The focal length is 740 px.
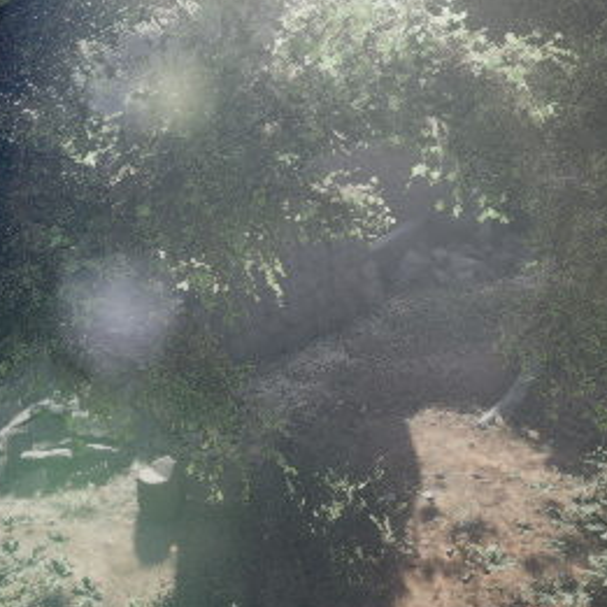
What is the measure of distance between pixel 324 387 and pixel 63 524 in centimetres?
419

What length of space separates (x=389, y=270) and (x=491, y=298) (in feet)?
15.7

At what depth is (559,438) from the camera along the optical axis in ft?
32.8

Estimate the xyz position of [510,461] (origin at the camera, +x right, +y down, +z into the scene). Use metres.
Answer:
(2.20, 1.68, 9.53)

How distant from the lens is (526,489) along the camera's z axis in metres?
9.05

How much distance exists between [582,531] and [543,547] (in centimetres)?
49

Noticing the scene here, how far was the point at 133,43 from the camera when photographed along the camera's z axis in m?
24.1

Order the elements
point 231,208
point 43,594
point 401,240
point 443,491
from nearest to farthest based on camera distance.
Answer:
1. point 231,208
2. point 43,594
3. point 443,491
4. point 401,240

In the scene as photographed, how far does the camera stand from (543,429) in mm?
10245

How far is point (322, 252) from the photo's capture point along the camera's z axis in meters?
14.5

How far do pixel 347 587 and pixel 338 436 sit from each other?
248cm

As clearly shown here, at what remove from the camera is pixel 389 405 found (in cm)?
1078

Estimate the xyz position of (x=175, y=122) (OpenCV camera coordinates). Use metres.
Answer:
(-0.77, -1.08, 4.26)

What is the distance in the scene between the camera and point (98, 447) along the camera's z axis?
1055 cm

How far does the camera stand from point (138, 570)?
850 centimetres

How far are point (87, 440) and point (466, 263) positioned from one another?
1016cm

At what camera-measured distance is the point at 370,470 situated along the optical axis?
31.6ft

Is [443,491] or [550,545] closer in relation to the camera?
[550,545]

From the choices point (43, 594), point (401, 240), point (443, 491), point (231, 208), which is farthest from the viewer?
point (401, 240)

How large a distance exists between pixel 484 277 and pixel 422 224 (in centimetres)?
230

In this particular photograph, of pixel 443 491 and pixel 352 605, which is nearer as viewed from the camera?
pixel 352 605

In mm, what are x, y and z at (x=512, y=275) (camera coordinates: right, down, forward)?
(4308, -779, 17534)

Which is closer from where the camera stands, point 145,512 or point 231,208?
point 231,208
